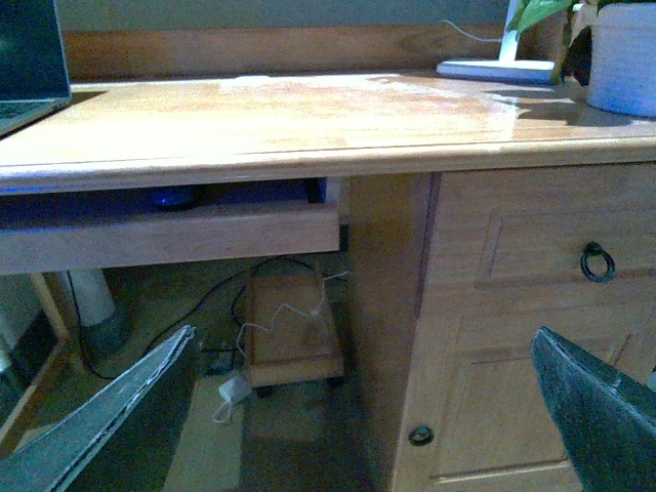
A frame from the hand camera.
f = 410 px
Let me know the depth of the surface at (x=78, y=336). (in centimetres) 113.1 centimetres
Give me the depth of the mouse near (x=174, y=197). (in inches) 14.9 inches
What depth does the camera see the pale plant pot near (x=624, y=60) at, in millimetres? 480 millimetres
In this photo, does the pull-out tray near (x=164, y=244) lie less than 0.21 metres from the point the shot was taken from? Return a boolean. false
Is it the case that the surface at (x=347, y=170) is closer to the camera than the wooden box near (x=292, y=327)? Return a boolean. true
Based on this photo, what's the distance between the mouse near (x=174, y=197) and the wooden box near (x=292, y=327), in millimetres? 797 millimetres
